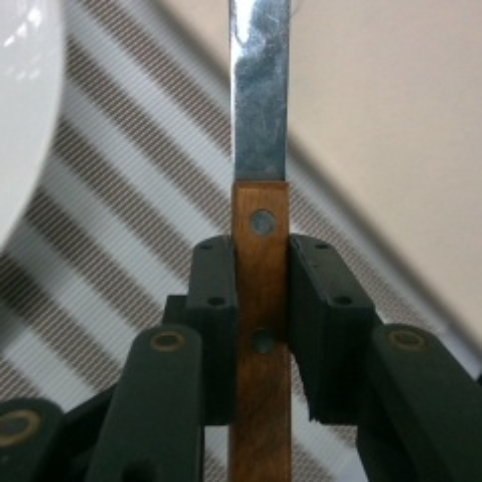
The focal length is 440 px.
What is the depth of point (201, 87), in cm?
16.6
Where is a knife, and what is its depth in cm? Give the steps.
Pixel: (258, 456)
Opposite edges: (233, 240), (286, 240)
Size in pixels = 286 − 233 = 53 px
Actual size ≈ 1.1 cm
Distance = focal length × actual size ÷ size in pixels = 440 × 1.1 ÷ 53 = 9.1 cm
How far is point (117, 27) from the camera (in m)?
0.162
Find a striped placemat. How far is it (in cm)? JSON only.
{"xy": [131, 201], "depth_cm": 15.5}
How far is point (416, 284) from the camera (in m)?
0.177
